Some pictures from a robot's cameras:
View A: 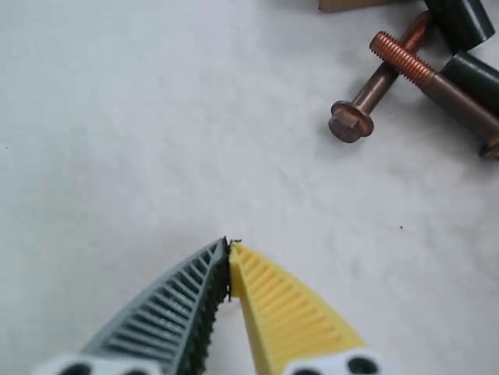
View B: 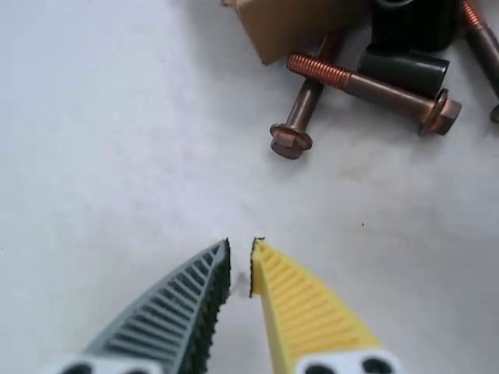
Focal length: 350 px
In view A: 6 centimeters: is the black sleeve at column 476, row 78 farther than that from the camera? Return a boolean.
True
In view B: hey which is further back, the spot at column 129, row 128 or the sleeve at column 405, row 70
The spot at column 129, row 128
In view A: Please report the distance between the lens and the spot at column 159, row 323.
8.7 centimeters
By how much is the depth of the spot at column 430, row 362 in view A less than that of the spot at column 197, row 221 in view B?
4.4 centimeters
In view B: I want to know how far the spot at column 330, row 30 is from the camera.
17.2 centimeters
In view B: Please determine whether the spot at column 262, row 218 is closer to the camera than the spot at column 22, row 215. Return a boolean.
True
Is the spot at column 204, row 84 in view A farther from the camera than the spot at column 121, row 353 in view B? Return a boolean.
True
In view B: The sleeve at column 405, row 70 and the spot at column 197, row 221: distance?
11.5 centimeters
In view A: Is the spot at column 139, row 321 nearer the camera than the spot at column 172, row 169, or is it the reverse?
The spot at column 139, row 321
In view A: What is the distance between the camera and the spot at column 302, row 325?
9.0 centimeters
